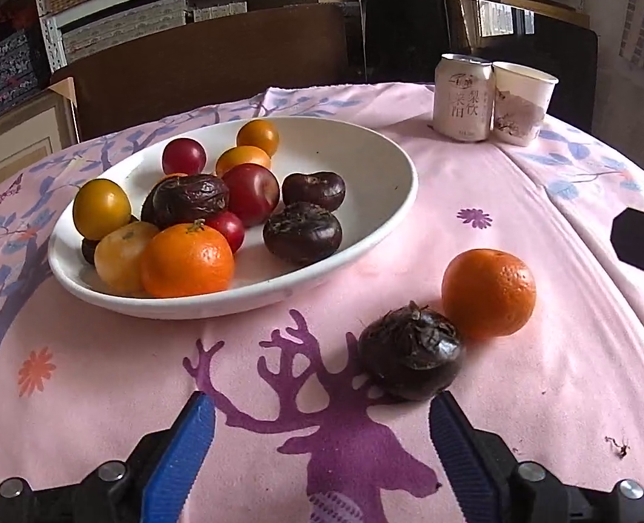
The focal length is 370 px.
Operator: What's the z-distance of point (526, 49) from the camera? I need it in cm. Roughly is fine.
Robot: Roughly 157 centimetres.
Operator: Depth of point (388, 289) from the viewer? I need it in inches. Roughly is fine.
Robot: Roughly 8 inches.
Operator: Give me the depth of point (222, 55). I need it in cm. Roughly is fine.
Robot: Roughly 93 centimetres.
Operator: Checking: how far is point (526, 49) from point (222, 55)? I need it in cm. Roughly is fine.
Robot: Roughly 163 centimetres.
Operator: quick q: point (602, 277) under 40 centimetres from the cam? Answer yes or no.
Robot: Yes.
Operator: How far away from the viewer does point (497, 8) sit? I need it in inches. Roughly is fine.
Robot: Roughly 75 inches.
